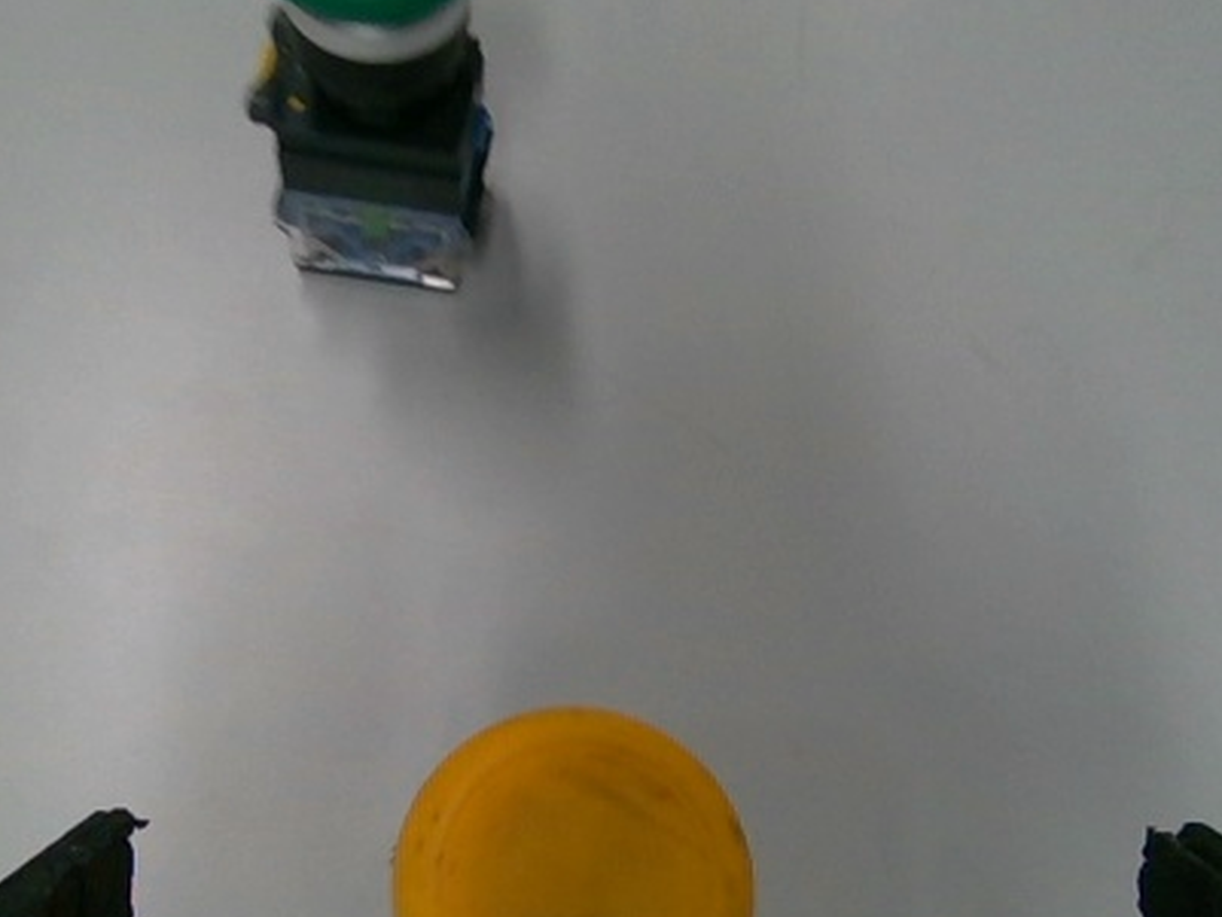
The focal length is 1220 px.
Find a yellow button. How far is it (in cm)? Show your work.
Position in the image: (574, 891)
Endpoints: (391, 894), (754, 894)
Apparent span = 754 - 391 = 363 px
Real span ~ 3.6 cm
Distance from the camera = focal length * real span / apparent span = 1220 * 3.6 / 363 = 12.1 cm
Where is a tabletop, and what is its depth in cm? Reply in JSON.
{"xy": [1010, 385], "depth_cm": 23.3}
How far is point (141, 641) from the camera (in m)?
0.204
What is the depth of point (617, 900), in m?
0.120
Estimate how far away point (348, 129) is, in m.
0.196
